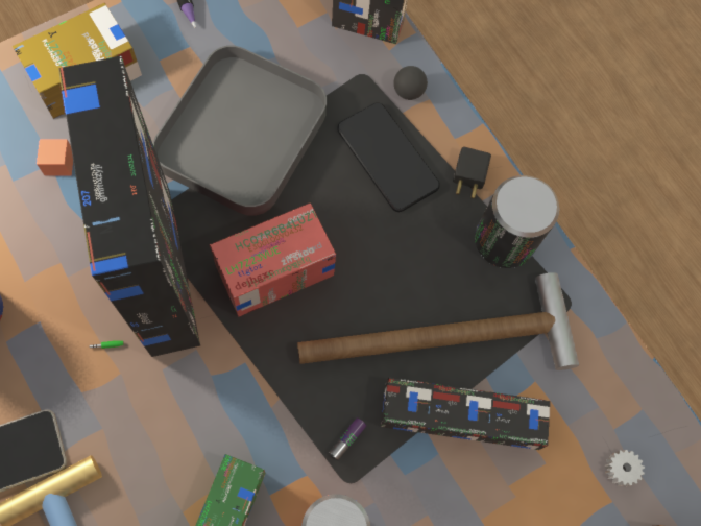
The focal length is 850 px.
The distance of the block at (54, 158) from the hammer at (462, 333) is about 52.6 centimeters.
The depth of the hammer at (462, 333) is 97.1 centimeters.
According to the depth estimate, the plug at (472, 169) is 104.4 centimeters from the camera.
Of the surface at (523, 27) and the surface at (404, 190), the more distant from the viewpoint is the surface at (523, 27).
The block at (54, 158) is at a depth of 101.2 centimeters.
